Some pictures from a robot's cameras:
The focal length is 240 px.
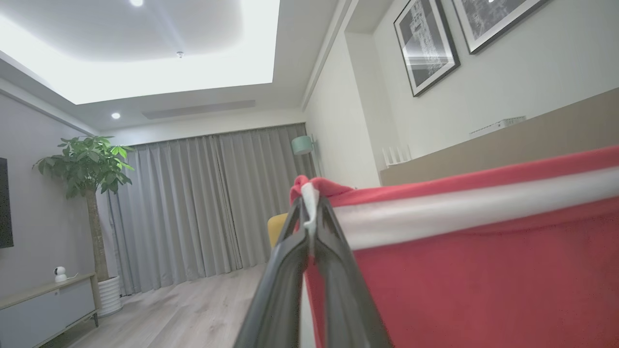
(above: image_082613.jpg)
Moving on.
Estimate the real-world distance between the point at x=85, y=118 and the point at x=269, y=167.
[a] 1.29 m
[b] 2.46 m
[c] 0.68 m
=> [b]
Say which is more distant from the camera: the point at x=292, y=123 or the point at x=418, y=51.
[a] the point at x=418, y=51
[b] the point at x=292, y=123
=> [b]
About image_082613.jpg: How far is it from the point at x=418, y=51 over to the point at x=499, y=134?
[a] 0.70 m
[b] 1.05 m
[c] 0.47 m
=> [b]
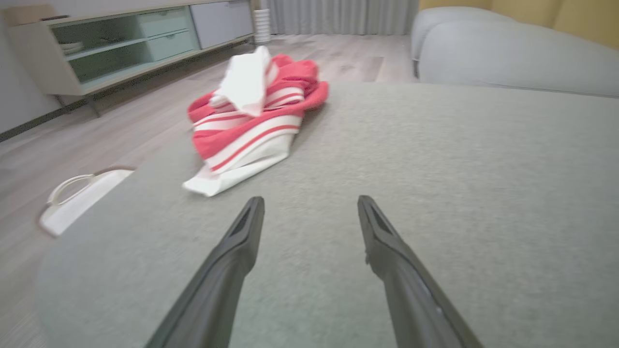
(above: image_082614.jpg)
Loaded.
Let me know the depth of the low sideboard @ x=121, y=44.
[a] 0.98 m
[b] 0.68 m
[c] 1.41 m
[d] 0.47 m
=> [c]
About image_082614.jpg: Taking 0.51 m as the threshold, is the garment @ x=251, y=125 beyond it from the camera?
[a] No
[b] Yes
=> [a]
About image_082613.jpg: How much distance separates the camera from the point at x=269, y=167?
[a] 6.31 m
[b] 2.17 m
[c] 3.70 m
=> [c]
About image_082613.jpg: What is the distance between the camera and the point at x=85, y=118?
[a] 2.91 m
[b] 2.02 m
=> [a]
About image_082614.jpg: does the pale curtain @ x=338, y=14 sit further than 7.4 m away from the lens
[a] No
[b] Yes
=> [a]
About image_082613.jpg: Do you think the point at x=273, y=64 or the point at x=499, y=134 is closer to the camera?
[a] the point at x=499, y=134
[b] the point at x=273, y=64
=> [a]
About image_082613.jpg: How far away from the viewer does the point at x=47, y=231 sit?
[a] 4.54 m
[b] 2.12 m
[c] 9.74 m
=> [b]
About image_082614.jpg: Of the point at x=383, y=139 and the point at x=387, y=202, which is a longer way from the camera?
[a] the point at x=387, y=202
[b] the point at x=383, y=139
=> [b]
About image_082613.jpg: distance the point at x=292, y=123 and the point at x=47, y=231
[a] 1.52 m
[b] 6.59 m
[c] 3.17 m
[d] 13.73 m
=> [c]
